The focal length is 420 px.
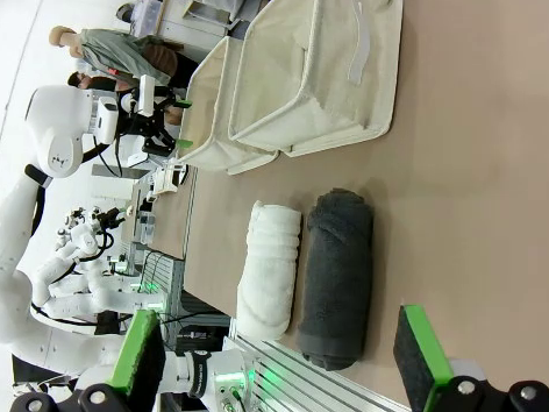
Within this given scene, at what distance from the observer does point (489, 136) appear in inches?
14.61

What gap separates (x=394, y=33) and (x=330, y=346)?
402 millimetres

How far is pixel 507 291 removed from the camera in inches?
12.81

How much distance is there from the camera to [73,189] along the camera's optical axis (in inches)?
186.92

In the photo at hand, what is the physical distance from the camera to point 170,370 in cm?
101.1

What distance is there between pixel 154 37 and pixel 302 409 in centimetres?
284.9

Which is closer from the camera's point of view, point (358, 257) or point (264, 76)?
point (358, 257)

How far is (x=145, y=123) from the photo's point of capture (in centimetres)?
78.1

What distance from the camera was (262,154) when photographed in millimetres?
782

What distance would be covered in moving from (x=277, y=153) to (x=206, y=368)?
624 mm

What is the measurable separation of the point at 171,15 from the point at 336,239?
405.7cm

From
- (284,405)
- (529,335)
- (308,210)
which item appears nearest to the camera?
(529,335)

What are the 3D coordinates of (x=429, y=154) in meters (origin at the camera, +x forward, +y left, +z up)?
(0.444, -0.172, 0.058)

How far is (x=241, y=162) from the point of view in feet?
2.86

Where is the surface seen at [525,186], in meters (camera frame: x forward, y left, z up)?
(0.326, -0.220, 0.017)

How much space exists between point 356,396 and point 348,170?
1.341 ft

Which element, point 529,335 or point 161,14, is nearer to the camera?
point 529,335

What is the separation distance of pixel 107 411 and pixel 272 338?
0.56 meters

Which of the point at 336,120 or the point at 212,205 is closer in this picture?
the point at 336,120

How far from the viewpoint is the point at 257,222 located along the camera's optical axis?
64.9 cm

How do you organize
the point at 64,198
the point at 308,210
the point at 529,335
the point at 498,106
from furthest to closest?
the point at 64,198 → the point at 308,210 → the point at 498,106 → the point at 529,335

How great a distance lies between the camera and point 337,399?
0.74 meters

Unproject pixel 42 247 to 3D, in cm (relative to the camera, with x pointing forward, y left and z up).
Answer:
(451.8, 277.9, -48.9)
